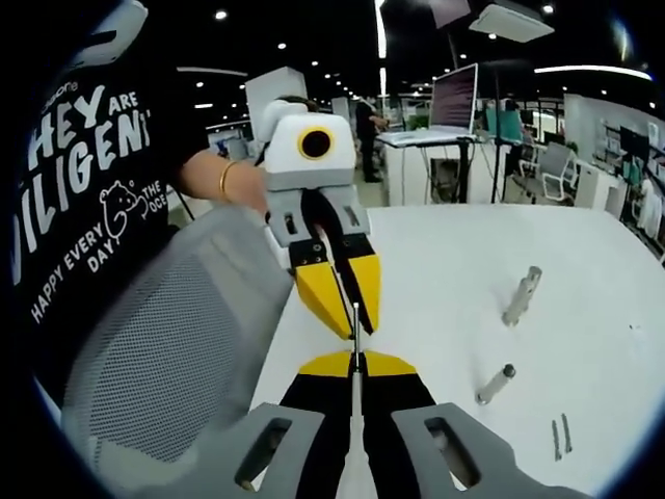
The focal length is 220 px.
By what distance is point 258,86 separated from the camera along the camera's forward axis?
315.3 centimetres

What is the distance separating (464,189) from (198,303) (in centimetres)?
92.5

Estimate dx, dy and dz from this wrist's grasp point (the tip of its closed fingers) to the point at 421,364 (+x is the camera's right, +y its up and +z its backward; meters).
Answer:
(0.075, -0.054, -0.076)

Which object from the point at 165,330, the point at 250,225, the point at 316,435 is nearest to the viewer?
the point at 316,435

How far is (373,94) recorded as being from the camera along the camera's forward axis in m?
4.024

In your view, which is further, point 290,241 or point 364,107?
point 364,107

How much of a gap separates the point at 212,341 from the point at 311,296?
18.1cm

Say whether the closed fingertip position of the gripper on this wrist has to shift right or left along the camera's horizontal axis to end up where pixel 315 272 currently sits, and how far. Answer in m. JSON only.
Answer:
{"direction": "left", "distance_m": 0.022}

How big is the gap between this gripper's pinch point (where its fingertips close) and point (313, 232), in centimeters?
8.7

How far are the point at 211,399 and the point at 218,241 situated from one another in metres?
0.205

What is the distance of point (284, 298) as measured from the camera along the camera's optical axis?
0.332 meters

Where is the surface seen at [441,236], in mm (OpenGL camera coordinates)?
(186, 35, -402)

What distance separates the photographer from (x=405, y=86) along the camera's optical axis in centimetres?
383.7

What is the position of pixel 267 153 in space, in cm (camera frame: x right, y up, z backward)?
(-6.1, 7.8, -15.1)

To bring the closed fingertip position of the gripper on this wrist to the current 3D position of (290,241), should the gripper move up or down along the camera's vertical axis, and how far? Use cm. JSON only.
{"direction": "up", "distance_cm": 7.0}

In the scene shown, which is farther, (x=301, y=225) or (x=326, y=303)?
(x=301, y=225)

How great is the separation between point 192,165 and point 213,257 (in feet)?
0.581

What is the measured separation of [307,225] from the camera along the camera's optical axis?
15.5 cm

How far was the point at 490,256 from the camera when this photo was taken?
0.327m

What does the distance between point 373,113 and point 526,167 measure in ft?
8.039

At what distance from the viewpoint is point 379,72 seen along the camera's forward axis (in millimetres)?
3675

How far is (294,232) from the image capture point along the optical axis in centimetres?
15.0

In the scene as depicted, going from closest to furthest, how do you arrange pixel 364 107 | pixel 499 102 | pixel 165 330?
pixel 165 330
pixel 499 102
pixel 364 107

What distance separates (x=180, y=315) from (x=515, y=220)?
0.654 meters

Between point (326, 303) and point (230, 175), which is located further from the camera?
point (230, 175)

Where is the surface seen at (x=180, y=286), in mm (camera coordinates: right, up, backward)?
(-189, -37, -197)

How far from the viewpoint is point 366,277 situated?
0.129m
